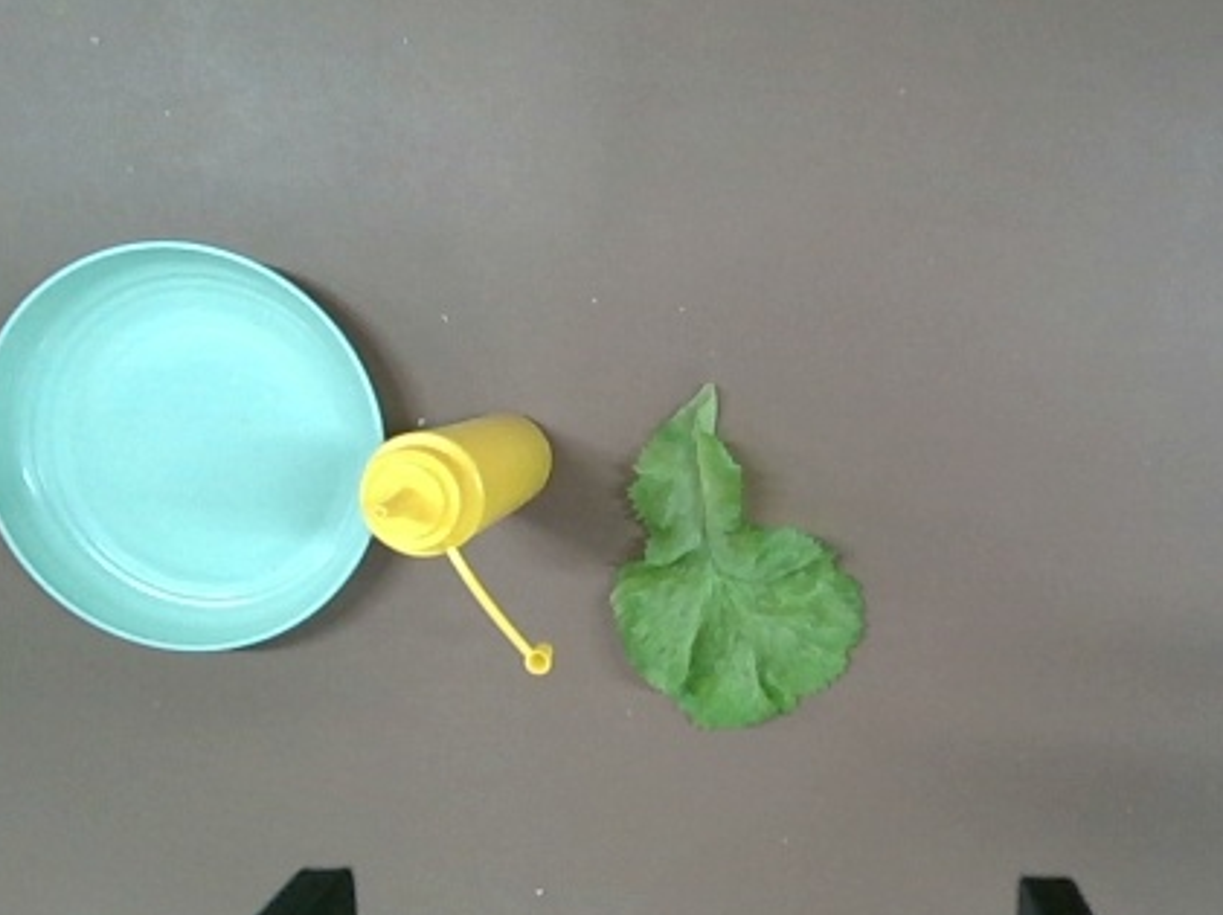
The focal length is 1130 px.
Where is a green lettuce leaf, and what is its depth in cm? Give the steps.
Position in the image: (742, 617)
Edges: (636, 477), (800, 699)
Span in the image = √((800 − 636)² + (699 − 477)²) = 276 px
Real span ≈ 14.0 cm
Distance from the camera = focal length × real span ÷ span in the image = 1130 × 14.0 ÷ 276 = 57.3 cm
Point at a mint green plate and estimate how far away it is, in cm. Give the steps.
Position in the image: (178, 428)
Edges: (148, 642), (203, 248)
Span in the image = √((203 − 148)² + (642 − 248)²) = 398 px
Real span ≈ 19.6 cm
Distance from the camera = focal length × real span ÷ span in the image = 1130 × 19.6 ÷ 398 = 55.6 cm
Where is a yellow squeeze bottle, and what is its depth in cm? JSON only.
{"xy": [437, 486], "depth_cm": 41.2}
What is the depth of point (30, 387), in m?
0.54
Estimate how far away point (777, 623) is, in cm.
56.3
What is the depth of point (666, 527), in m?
0.56
